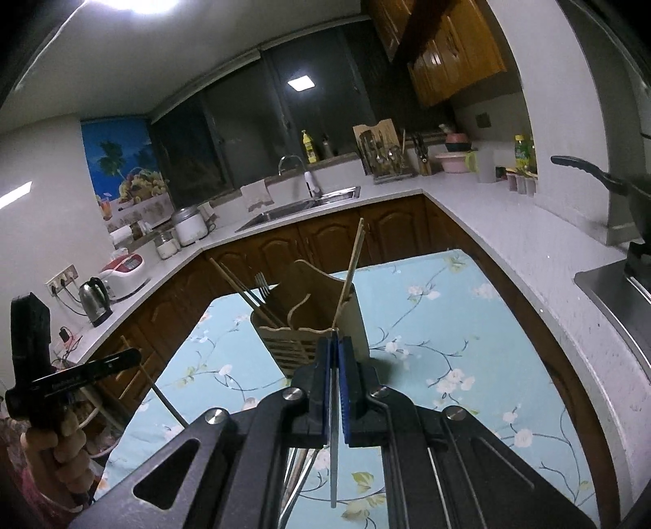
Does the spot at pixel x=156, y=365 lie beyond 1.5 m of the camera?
nope
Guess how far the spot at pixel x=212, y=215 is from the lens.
roughly 2.004 m
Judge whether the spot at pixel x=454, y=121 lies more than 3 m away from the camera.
nope
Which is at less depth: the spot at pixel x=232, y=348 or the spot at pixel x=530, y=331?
the spot at pixel x=530, y=331
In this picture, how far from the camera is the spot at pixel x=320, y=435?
roughly 0.063 m
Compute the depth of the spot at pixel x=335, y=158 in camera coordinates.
roughly 1.668 m
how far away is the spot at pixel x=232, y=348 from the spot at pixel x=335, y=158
roughly 1.556 m
